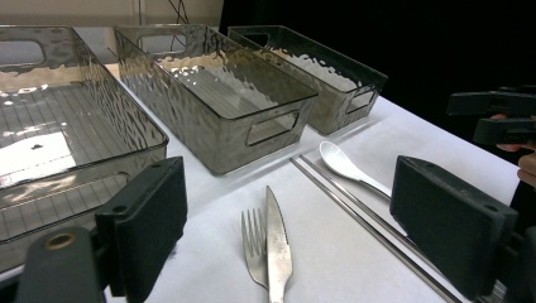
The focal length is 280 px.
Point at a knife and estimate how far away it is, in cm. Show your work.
Location: (280, 256)
Edges: (267, 244), (287, 243)
Span in the image = sqrt((287 - 267)^2 + (244 - 243)^2) = 20 px
Actual span ≈ 1.8 cm
Distance = focal length * actual span / span in the image = 280 * 1.8 / 20 = 25.2 cm
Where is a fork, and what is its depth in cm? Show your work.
Location: (253, 227)
Edges: (245, 249), (266, 248)
Span in the image = sqrt((266 - 245)^2 + (249 - 248)^2) = 21 px
Actual span ≈ 1.9 cm
Distance = focal length * actual span / span in the image = 280 * 1.9 / 21 = 25.3 cm
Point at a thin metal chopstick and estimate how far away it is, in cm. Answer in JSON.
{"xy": [429, 279], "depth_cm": 25.7}
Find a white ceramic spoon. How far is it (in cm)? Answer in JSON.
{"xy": [335, 158], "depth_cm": 35.6}
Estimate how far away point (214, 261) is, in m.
0.226
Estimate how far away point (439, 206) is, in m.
0.078
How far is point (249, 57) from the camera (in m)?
0.416
